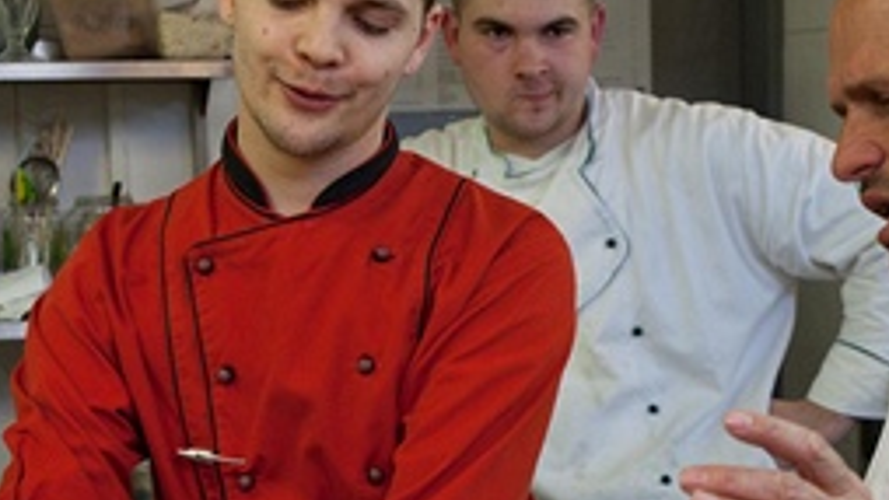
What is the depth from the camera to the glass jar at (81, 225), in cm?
352.0
